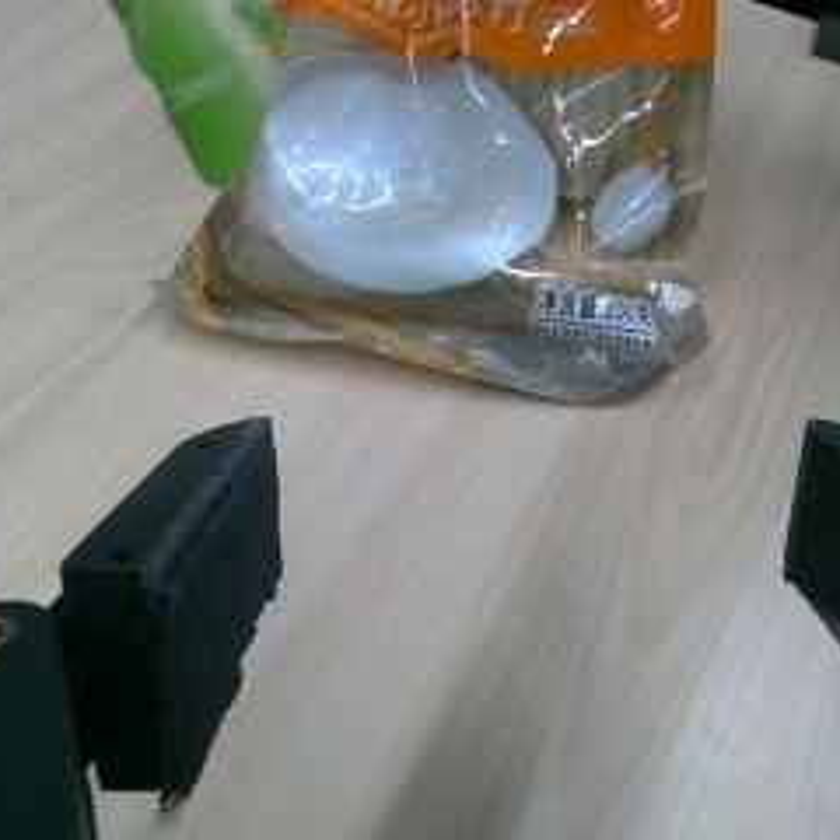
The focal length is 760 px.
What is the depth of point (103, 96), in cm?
27.1
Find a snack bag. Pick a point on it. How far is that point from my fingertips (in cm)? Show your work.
Where the fingertips would meet: pixel (534, 470), depth ~ 11.4 cm
Snack bag: pixel (449, 225), depth ~ 19.9 cm
Forward = object depth - fingertip depth = 19.9 - 11.4 = 8.5 cm
Right of the fingertips ~ -1.5 cm
Down from the fingertips ~ -5.8 cm
Distance = sqrt(forward**2 + right**2 + down**2) = sqrt(8.5**2 + (-1.5)**2 + (-5.8)**2) = 10.4 cm
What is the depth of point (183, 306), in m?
0.206
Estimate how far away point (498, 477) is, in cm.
19.2
